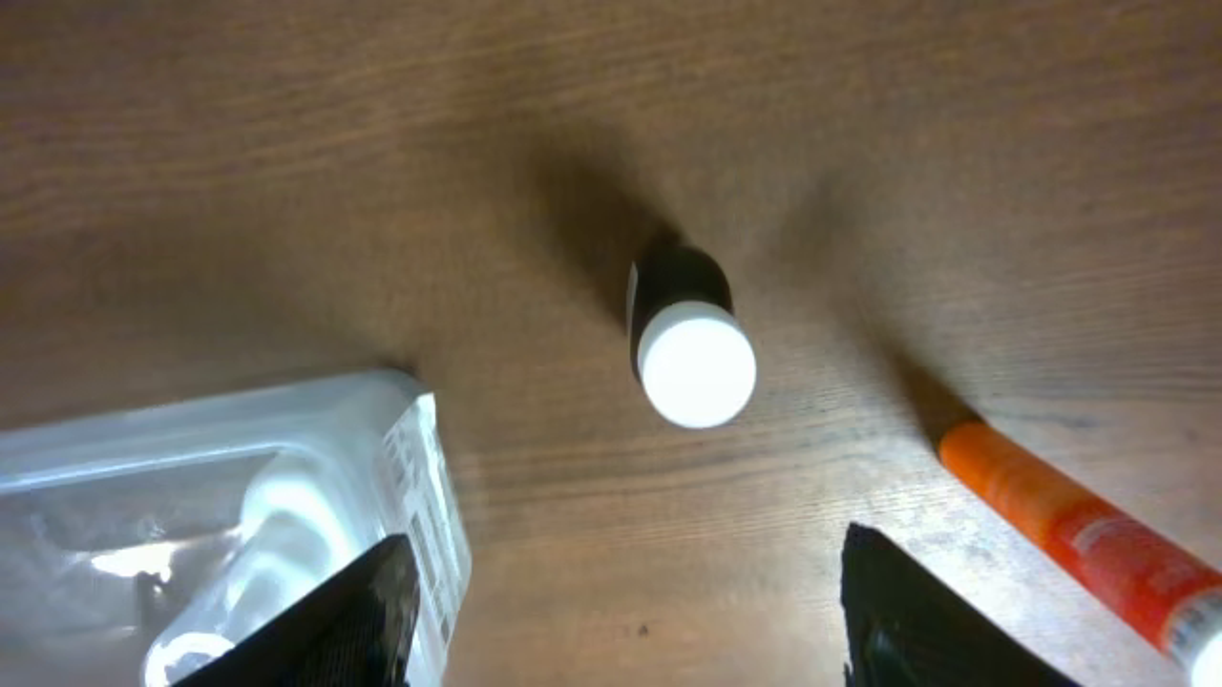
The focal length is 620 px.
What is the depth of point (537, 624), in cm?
31.0
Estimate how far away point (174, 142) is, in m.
0.255
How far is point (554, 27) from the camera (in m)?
0.242
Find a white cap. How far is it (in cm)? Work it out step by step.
Location: (694, 350)
Endpoints: (696, 302), (696, 428)
Size in pixels = 428 - 302 = 126 px
Real size ~ 3.4 cm
Depth = focal length * real size / size in pixels = 620 * 3.4 / 126 = 16.7 cm
